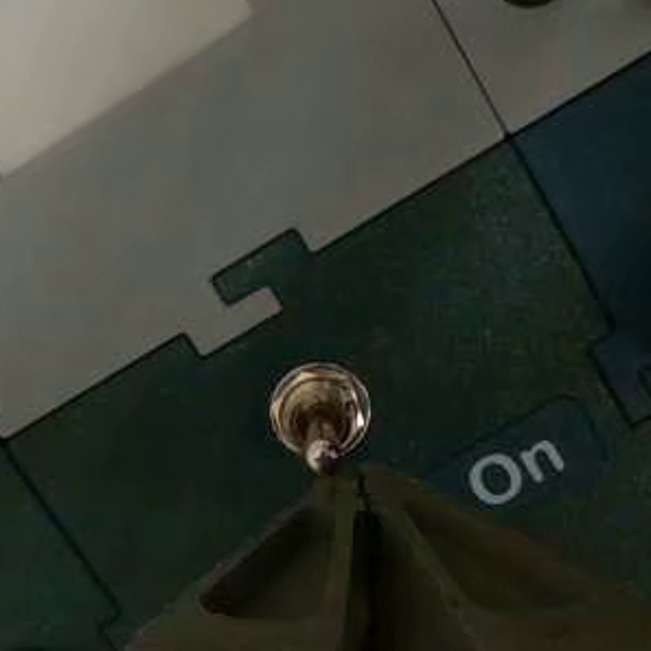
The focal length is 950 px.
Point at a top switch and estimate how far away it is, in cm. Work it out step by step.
Pixel: (321, 417)
Edge pixels: (284, 375), (357, 448)
Apparent span = sqrt((357 - 284)^2 + (448 - 375)^2) = 103 px
Real span: about 1.8 cm
Distance = focal length * real span / apparent span = 950 * 1.8 / 103 = 16.6 cm
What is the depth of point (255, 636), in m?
0.08
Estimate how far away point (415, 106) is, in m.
0.15
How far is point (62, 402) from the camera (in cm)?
16.1
